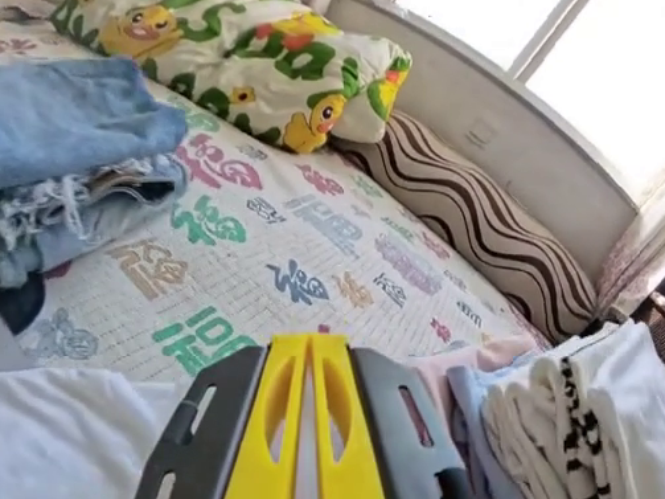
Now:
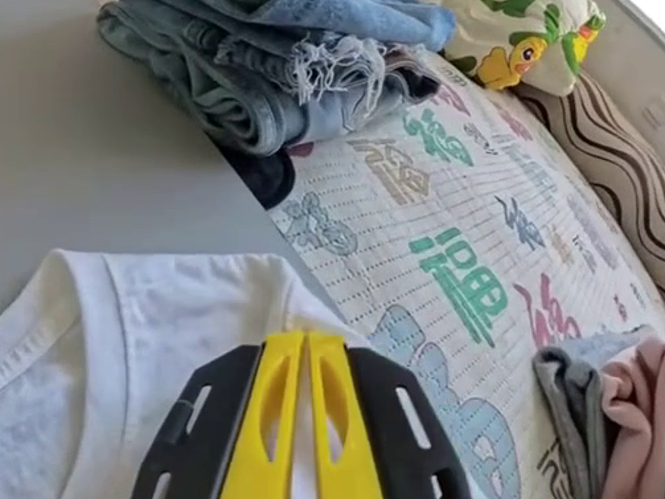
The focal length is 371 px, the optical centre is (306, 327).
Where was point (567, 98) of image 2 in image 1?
[383, 142]
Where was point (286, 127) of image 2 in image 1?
[22, 263]
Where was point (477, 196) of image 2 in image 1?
[243, 270]
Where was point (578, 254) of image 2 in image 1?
[380, 293]
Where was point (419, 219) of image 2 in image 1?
[170, 308]
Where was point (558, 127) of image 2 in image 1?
[379, 171]
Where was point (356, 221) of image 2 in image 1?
[99, 326]
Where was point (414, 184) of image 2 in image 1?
[169, 276]
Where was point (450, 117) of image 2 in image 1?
[232, 196]
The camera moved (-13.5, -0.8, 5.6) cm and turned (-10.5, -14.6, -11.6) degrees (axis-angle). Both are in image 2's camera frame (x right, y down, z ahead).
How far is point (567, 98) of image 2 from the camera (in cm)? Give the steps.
Match in image 1: (383, 142)
Lens distortion: too large to triangulate
Depth ≈ 79.0 cm
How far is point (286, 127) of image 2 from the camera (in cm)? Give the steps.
Match in image 1: (22, 263)
Lens distortion: too large to triangulate
Depth ≈ 23.0 cm
